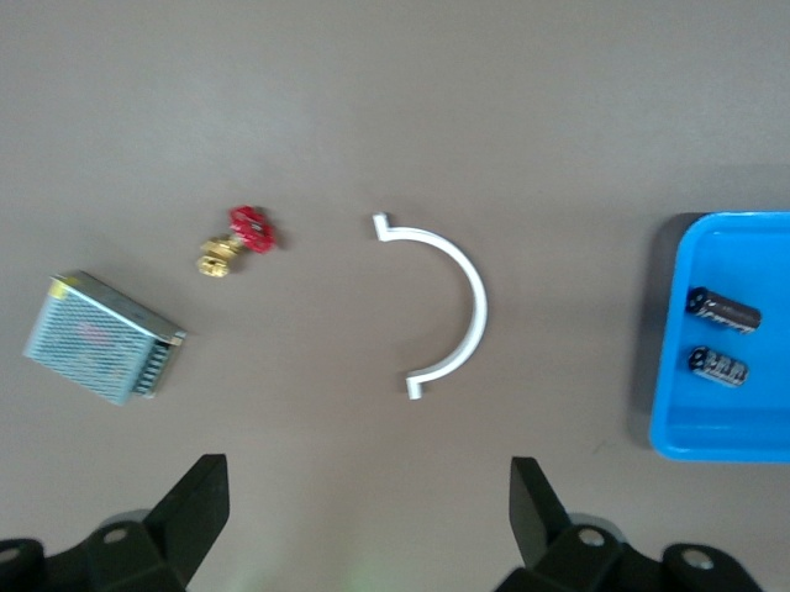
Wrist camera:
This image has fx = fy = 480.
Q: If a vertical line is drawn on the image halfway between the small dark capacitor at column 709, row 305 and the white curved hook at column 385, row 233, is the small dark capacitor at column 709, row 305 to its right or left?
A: right
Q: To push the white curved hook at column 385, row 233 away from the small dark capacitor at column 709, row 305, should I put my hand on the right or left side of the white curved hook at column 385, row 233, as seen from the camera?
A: right
